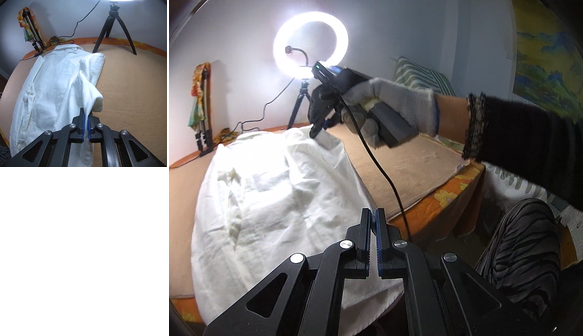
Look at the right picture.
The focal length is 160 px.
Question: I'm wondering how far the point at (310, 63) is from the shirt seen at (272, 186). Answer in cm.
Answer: distance from the shirt seen at (272, 186) to the point at (310, 63) is roughly 48.5 centimetres

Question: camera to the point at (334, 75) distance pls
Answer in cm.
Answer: In this image, the depth of the point at (334, 75) is roughly 19.6 centimetres.

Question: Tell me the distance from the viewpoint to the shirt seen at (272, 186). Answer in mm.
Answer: The distance between the lens and the shirt seen at (272, 186) is 249 millimetres.

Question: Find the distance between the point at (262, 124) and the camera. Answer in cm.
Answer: The distance from the camera to the point at (262, 124) is 52.1 centimetres.

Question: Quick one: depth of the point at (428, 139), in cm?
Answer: The point at (428, 139) lies at roughly 64.7 centimetres from the camera.

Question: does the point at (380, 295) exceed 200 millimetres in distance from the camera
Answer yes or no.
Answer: no

